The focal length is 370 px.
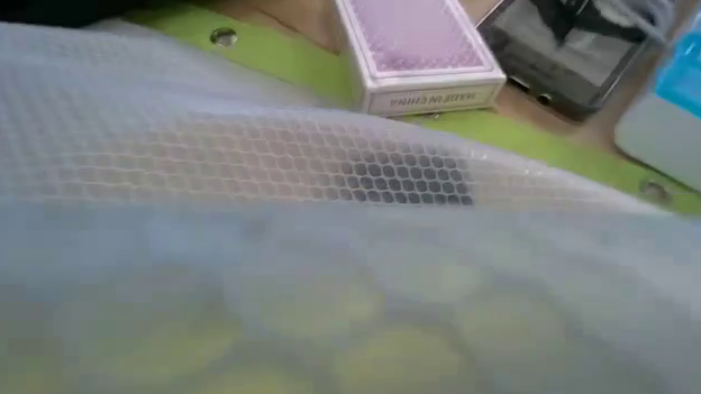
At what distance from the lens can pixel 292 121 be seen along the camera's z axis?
0.13 metres

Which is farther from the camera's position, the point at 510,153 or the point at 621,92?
the point at 621,92

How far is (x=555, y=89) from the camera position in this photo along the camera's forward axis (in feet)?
0.56

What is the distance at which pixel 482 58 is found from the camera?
6.66 inches

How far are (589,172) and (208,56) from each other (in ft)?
0.61

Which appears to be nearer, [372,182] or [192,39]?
[372,182]

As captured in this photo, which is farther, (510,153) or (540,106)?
(540,106)

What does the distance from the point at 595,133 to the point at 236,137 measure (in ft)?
0.54

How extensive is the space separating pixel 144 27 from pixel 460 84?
15.8 cm

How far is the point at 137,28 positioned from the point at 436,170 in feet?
0.53

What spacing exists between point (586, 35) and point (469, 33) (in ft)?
0.22

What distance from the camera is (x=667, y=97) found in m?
0.15

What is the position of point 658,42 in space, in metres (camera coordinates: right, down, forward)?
(0.160, -0.080, 0.188)

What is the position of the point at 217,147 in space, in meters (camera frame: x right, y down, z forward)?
(-0.045, -0.017, 0.124)

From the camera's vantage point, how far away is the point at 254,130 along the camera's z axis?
0.13m

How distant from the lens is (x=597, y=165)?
0.17m

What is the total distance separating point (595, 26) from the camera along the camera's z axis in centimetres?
19.0

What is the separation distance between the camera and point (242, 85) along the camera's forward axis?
16.9 centimetres

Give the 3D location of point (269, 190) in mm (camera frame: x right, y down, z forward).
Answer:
(-28, -2, 125)

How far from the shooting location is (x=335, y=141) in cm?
13.2

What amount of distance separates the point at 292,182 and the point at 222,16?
122 mm
